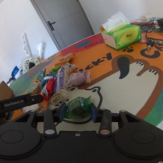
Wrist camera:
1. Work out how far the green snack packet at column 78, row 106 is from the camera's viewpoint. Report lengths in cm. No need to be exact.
12 centimeters.
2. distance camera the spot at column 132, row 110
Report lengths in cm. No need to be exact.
13 centimeters.
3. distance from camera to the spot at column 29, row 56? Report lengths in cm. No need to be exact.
167 centimeters.
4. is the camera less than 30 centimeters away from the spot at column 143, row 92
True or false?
True.
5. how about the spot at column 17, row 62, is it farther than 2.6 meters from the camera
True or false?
False.
